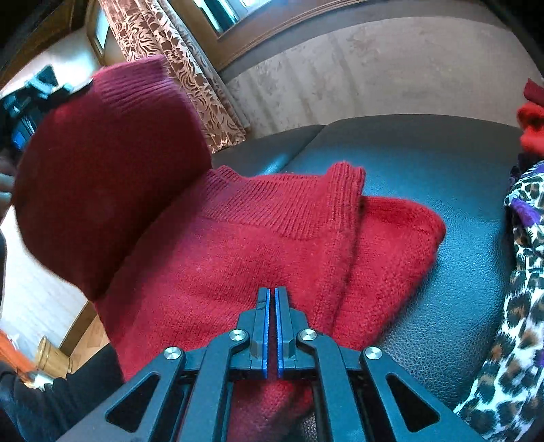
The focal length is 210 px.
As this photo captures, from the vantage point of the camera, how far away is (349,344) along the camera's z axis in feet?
0.311

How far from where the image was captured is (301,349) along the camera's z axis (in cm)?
7.7

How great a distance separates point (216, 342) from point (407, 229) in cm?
13.2

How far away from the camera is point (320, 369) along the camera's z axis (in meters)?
0.062

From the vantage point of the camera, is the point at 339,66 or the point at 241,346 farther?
the point at 339,66

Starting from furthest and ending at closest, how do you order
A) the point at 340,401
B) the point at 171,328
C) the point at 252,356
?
the point at 171,328 → the point at 252,356 → the point at 340,401

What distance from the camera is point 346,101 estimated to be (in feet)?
1.592

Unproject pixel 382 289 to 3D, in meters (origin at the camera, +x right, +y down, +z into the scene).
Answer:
(0.062, 0.030, 0.105)

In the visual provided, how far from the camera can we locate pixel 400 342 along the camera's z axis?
0.095 metres

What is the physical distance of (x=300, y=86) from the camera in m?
0.537

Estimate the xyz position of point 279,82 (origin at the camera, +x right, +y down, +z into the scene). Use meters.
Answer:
(0.021, -0.521, 0.566)

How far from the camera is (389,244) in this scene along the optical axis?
12.2cm

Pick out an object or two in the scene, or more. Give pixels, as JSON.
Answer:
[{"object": "raised sweater", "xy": [238, 245]}, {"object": "leopard cloth", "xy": [524, 272]}]

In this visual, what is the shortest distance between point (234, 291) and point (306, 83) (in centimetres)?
65.4

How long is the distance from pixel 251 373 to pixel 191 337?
2.46 inches

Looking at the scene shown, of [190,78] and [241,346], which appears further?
[190,78]

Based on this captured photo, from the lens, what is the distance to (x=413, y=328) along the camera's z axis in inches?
3.78
